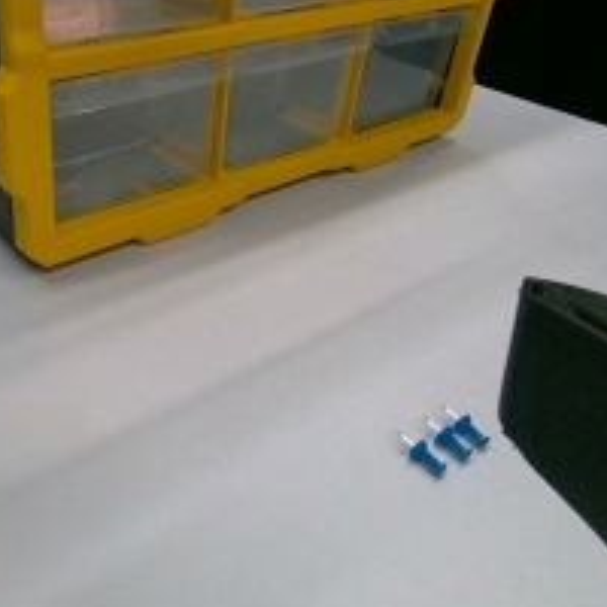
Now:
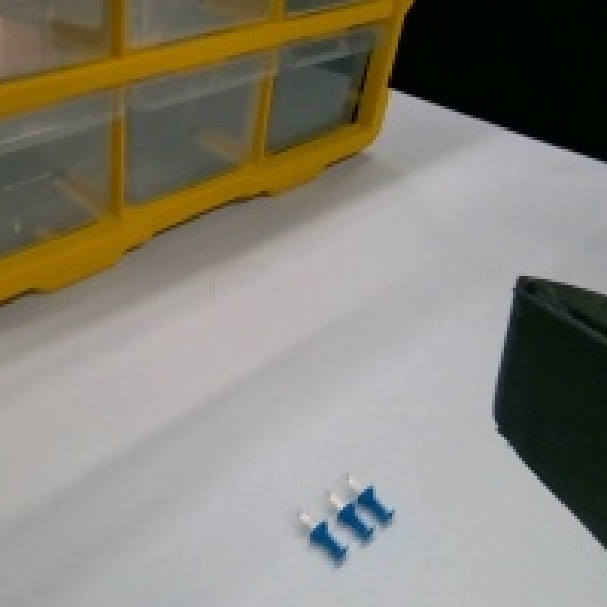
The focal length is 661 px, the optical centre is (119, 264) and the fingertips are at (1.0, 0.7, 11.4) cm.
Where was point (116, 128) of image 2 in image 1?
[221, 91]
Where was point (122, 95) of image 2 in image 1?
[229, 59]
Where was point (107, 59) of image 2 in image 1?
[218, 24]
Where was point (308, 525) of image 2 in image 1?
[407, 444]
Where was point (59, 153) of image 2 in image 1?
[158, 121]
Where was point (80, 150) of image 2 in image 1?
[178, 118]
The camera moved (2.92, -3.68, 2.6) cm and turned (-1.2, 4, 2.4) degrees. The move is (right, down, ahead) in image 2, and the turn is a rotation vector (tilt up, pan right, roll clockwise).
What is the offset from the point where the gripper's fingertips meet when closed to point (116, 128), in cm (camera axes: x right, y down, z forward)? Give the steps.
In image 1: (221, 91)
Lens distortion: small
With the camera's turn undone = (221, 91) rotated by (1.2, -4, -2.4) degrees = (167, 74)
Disparity in y = 74 − 128 = -54 px
Pixels from centre = 74 − 264 = -190 px
Depth = (focal length × move down − pixels from centre × move ahead) / disparity = (661 × (-3.68) − (-190) × 2.6) / (-54) = (-2432.48 − (-494)) / (-54) = -1938.48 / (-54) = 35.9 cm
Right of the camera = (x − centre x) × depth / focal length = (116 − 119) × 35.9 / 661 = -0.2 cm
Down from the camera = (y − centre y) × depth / focal length = (128 − 264) × 35.9 / 661 = -7.4 cm
Offset = (right, down, depth) − fingertips = (-0.2, -7.4, 35.9) − (1.0, 0.7, 11.4) = (-1.2, -8.1, 24.5) cm
If I closed now, would that point be between the fingertips? no
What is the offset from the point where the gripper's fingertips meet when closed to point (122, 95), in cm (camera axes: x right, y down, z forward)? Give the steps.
In image 1: (229, 59)
Lens distortion: small
With the camera's turn undone = (229, 59) rotated by (1.2, -4, -2.4) degrees = (174, 42)
Disparity in y = 42 − 95 = -53 px
Pixels from centre = 42 − 264 = -222 px
Depth = (focal length × move down − pixels from centre × move ahead) / disparity = (661 × (-3.68) − (-222) × 2.6) / (-53) = (-2432.48 − (-577.2)) / (-53) = -1855.28 / (-53) = 35.0 cm
Right of the camera = (x − centre x) × depth / focal length = (122 − 119) × 35.0 / 661 = 0.2 cm
Down from the camera = (y − centre y) × depth / focal length = (95 − 264) × 35.0 / 661 = -8.9 cm
Offset = (right, down, depth) − fingertips = (0.2, -8.9, 35.0) − (1.0, 0.7, 11.4) = (-0.8, -9.6, 23.6) cm
If I closed now, would that point be between the fingertips? no
